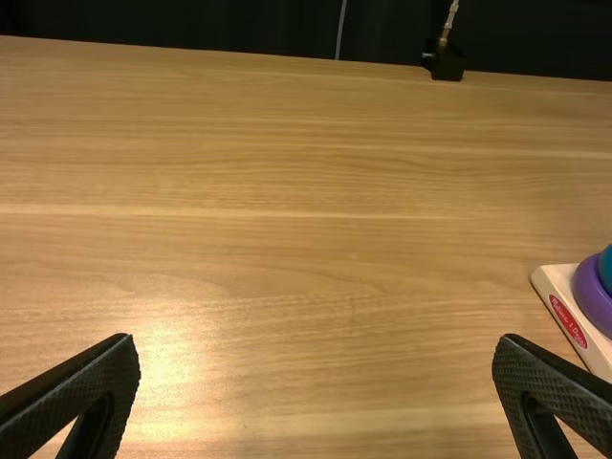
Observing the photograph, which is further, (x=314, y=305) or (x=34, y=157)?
(x=34, y=157)

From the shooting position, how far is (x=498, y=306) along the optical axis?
0.263 m

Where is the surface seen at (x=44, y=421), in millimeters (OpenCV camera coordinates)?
(-41, 30, 57)

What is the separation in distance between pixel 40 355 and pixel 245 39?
49.4 centimetres

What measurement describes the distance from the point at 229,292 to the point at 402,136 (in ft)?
0.907

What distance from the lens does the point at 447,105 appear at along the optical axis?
1.613ft

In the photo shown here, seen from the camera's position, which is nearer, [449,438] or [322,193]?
[449,438]

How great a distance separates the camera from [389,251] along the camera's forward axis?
11.48 inches

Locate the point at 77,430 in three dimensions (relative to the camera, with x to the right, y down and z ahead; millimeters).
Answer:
(-40, 35, 64)

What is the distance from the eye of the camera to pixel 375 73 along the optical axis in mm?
549

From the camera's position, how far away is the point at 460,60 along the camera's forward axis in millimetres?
537

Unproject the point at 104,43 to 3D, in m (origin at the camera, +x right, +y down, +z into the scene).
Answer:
(-0.296, -0.267, 0.536)

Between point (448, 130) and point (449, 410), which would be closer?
point (449, 410)

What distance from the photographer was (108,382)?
7.0 centimetres

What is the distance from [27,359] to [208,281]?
0.351 ft

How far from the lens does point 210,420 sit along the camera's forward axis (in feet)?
0.629

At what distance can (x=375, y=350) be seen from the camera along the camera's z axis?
0.754ft

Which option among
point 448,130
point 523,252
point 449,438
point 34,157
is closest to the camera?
point 449,438

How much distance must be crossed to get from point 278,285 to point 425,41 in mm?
494

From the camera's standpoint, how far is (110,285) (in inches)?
9.59

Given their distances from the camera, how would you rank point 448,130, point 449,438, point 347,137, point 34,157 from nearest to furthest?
1. point 449,438
2. point 34,157
3. point 347,137
4. point 448,130

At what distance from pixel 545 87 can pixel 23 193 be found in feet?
2.261

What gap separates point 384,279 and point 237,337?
0.111 metres
